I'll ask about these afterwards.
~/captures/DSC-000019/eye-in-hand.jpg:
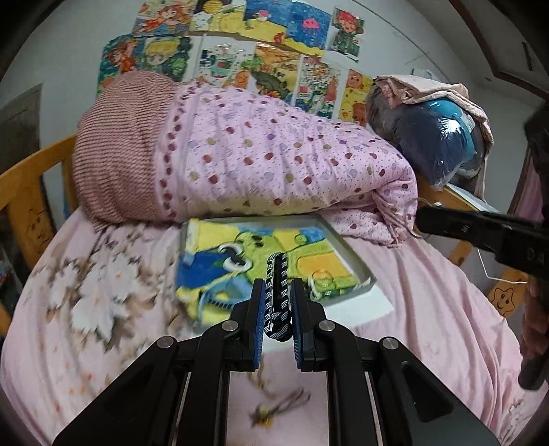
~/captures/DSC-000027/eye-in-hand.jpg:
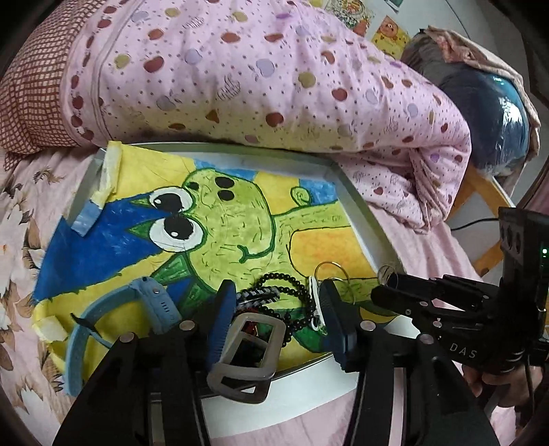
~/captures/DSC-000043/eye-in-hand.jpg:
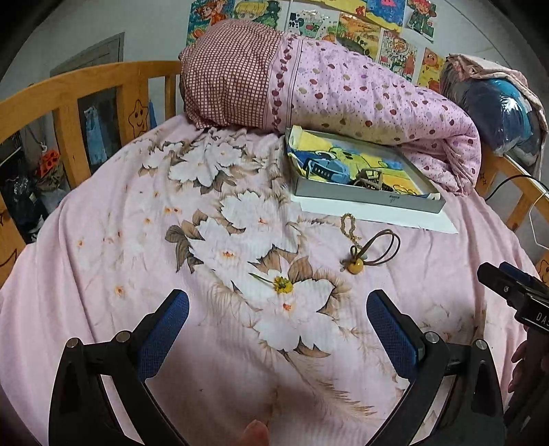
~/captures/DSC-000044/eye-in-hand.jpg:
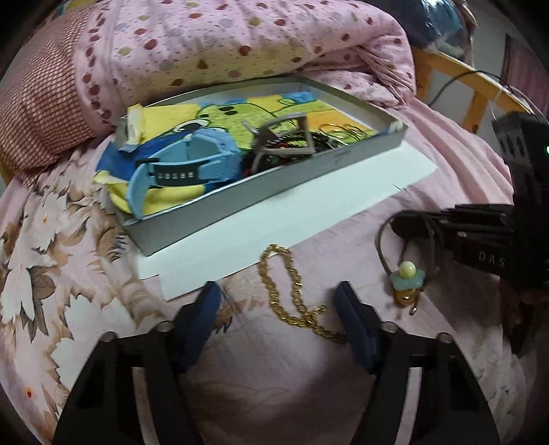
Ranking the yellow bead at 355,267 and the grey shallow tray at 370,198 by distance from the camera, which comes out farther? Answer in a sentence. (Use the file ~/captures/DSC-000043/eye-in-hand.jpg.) Comparing the grey shallow tray at 370,198 and the yellow bead at 355,267, the more distant object is the grey shallow tray.
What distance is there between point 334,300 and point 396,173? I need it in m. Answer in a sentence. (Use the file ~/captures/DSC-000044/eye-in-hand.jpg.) The direct distance between point 334,300 and point 396,173 works out to 0.180 m.
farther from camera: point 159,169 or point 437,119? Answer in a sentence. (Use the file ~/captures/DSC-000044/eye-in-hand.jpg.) Of point 159,169 and point 437,119, the one with the larger depth is point 437,119.
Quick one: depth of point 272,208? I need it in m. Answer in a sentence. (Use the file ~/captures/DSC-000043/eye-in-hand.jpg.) Relative to the camera, point 272,208 sits at a depth of 0.296 m.
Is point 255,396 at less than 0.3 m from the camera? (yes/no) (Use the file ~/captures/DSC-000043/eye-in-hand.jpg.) Yes.
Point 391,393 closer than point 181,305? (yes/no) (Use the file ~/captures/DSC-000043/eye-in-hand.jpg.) No.
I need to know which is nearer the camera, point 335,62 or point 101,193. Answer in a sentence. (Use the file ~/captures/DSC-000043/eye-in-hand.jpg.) Of the two, point 335,62 and point 101,193, the one nearest the camera is point 101,193.
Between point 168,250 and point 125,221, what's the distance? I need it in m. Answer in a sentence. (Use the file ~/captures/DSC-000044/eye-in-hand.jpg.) The actual distance between point 168,250 and point 125,221 is close to 0.039 m.
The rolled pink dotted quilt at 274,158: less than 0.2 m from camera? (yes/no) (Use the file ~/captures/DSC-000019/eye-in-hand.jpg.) No.
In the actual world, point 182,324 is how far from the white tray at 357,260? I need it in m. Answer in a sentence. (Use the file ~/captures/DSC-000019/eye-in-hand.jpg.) The direct distance between point 182,324 and the white tray at 357,260 works out to 0.369 m.
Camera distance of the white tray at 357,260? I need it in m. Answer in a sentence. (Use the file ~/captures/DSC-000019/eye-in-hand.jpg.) From the lens, the white tray at 357,260 is about 0.440 m away.
